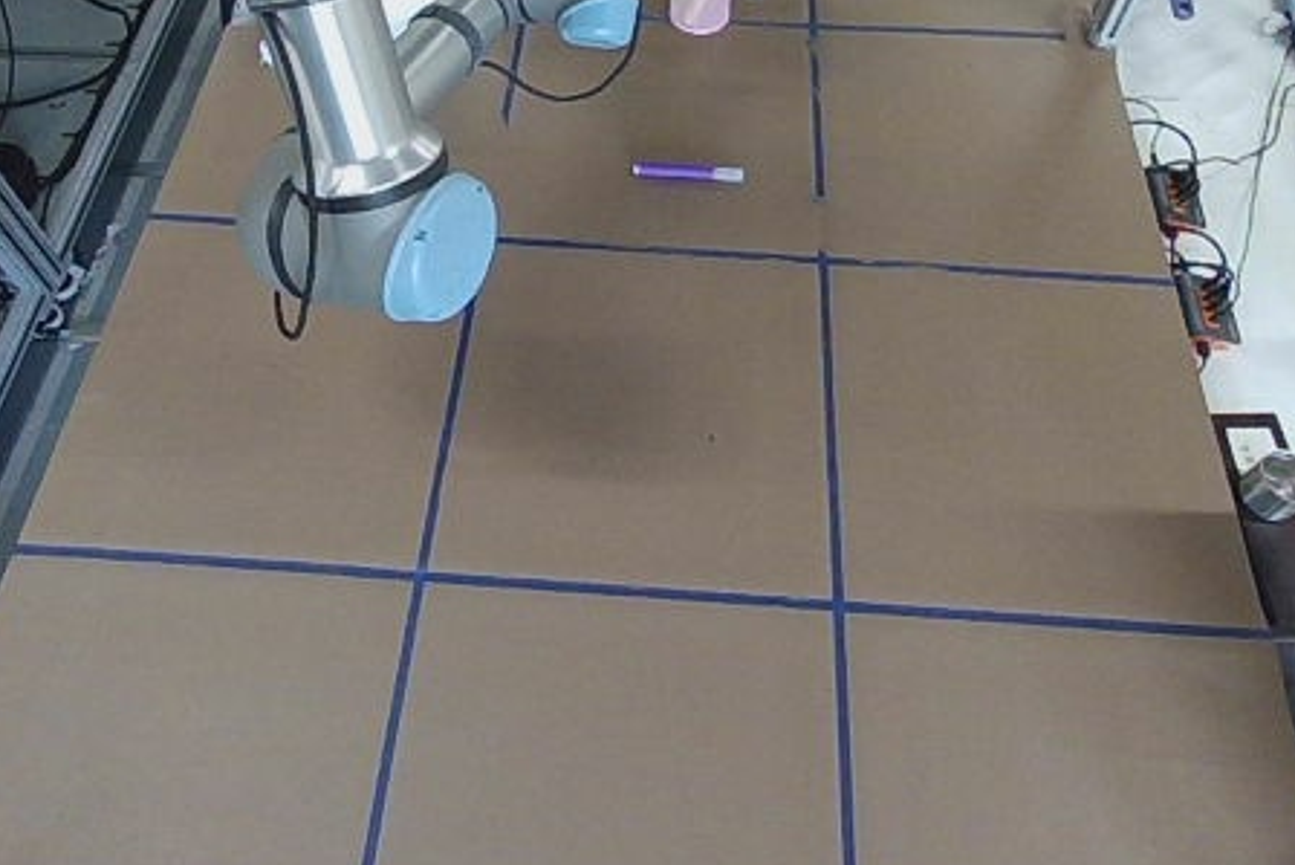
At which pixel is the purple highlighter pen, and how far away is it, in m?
(674, 172), 1.308 m
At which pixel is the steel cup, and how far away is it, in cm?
(1281, 487), 109.3 cm
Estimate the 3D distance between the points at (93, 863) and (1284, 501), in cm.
115.6
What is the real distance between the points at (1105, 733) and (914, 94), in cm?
79.0
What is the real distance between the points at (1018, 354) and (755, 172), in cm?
37.4
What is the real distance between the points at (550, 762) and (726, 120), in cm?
78.6
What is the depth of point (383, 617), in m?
1.00
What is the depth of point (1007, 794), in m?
0.92
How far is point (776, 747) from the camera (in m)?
0.94
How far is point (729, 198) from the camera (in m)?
1.30
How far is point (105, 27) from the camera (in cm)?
252.6
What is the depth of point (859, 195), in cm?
130.1
